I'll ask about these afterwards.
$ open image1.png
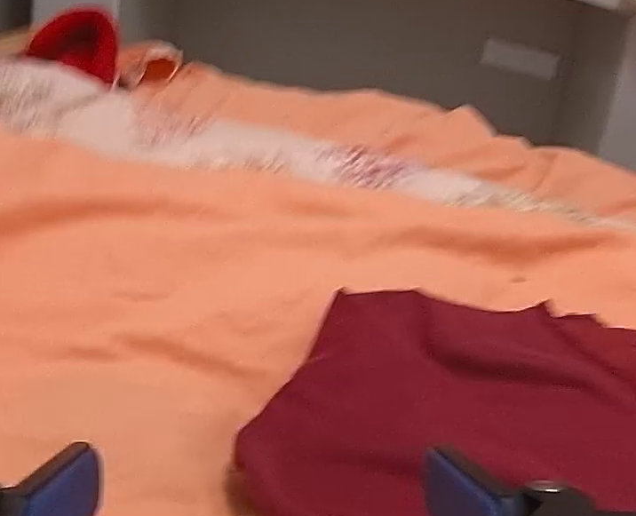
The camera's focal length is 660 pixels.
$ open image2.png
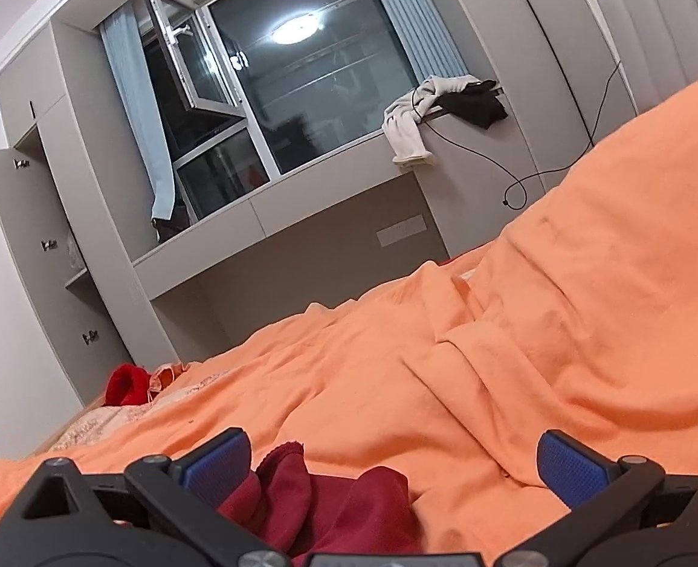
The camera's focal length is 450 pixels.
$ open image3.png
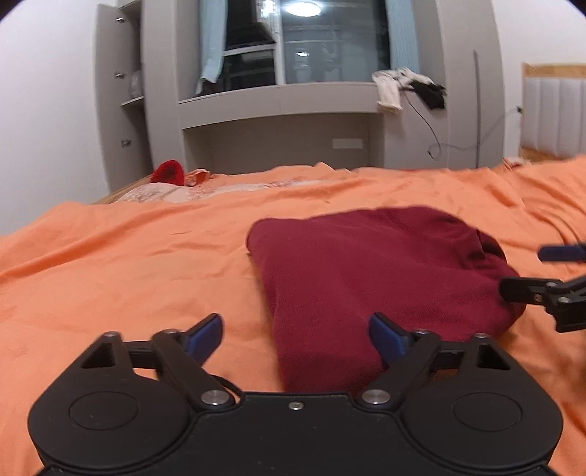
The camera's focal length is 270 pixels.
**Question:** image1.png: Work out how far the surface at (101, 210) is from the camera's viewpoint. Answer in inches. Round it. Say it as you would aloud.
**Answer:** Seventeen inches.

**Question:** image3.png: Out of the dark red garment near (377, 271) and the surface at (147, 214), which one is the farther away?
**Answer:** The surface at (147, 214).

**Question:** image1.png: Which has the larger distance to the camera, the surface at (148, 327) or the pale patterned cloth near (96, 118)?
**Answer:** The pale patterned cloth near (96, 118).

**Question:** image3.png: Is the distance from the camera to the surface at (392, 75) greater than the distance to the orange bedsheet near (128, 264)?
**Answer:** Yes.

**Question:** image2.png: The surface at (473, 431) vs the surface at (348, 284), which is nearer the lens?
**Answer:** The surface at (473, 431).

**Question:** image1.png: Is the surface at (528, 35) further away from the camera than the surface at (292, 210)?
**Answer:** Yes.

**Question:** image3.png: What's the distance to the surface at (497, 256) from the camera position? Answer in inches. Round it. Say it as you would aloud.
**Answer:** Eight inches.

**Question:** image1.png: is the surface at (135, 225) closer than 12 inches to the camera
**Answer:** No.

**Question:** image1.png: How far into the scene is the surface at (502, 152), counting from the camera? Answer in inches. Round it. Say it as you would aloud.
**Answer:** Forty-two inches.

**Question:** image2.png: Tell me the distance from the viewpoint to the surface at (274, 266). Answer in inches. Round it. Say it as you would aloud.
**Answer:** Ninety-four inches.

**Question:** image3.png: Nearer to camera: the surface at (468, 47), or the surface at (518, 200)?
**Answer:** The surface at (518, 200).

